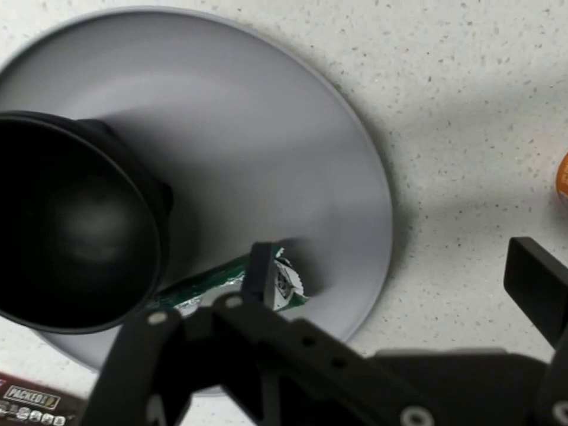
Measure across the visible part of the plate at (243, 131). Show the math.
Actual span ≈ 23.7 cm
Opposite edges: (60, 26), (380, 288)
Span in pixels = √((380 - 60)² + (288 - 26)²) = 414 px
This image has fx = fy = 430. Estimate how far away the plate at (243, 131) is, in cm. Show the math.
Depth = focal length × actual span / span in pixels = 430 × 23.7 / 414 = 24.6 cm
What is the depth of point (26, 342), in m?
0.327
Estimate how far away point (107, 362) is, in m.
0.090
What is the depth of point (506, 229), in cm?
28.6
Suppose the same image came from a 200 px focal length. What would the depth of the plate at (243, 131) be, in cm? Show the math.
Depth = focal length × actual span / span in pixels = 200 × 23.7 / 414 = 11.4 cm
